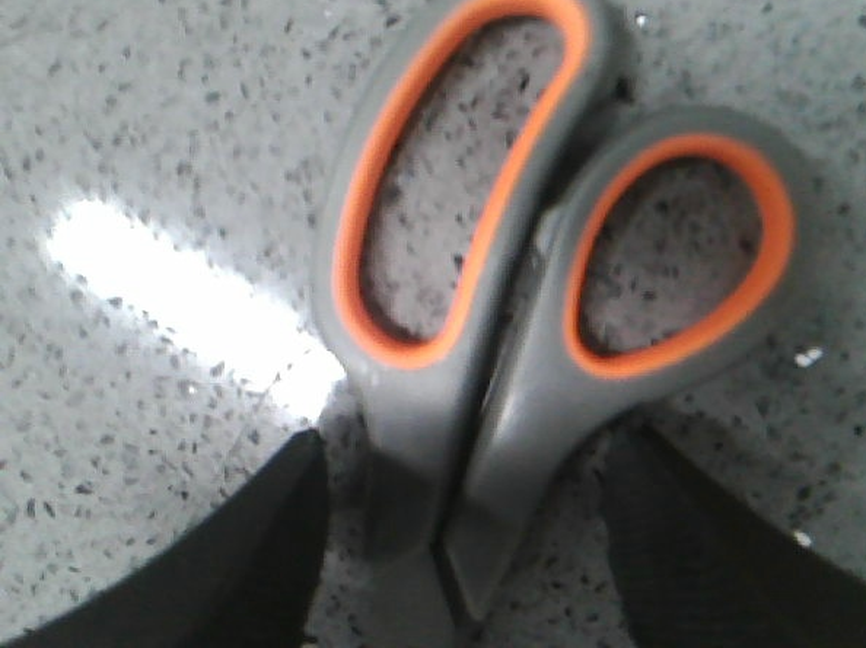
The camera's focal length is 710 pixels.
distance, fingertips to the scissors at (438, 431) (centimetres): 1.0
